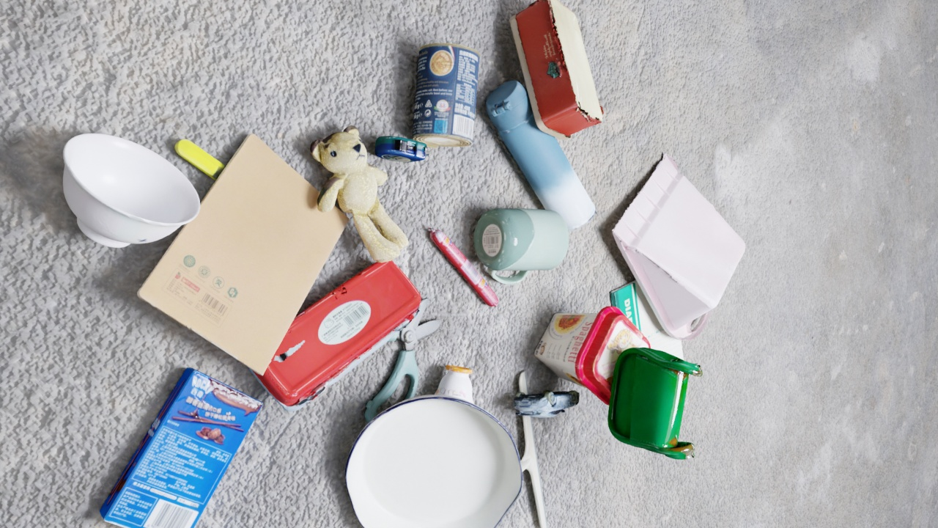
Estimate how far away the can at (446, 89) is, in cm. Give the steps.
Edge pixels: (449, 43), (441, 146)
True span ~ 12.5 cm
Span in pixels = sqrt((449 - 441)**2 + (146 - 43)**2) = 103 px
Focal length ~ 670 px
Depth = focal length * true span / span in pixels = 670 * 12.5 / 103 = 81.3 cm
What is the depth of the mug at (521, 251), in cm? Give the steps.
Edge pixels: (473, 244), (569, 244)
True span ~ 12.8 cm
Span in pixels = 569 - 473 = 96 px
Depth = focal length * true span / span in pixels = 670 * 12.8 / 96 = 89.3 cm
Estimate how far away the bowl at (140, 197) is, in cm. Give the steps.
Edge pixels: (62, 190), (196, 190)
True span ~ 12.0 cm
Span in pixels = 196 - 62 = 134 px
Depth = focal length * true span / span in pixels = 670 * 12.0 / 134 = 60.0 cm
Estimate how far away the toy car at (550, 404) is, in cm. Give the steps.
Edge pixels: (513, 405), (578, 402)
True span ~ 9.0 cm
Span in pixels = sqrt((578 - 513)**2 + (405 - 402)**2) = 65 px
Depth = focal length * true span / span in pixels = 670 * 9.0 / 65 = 92.8 cm
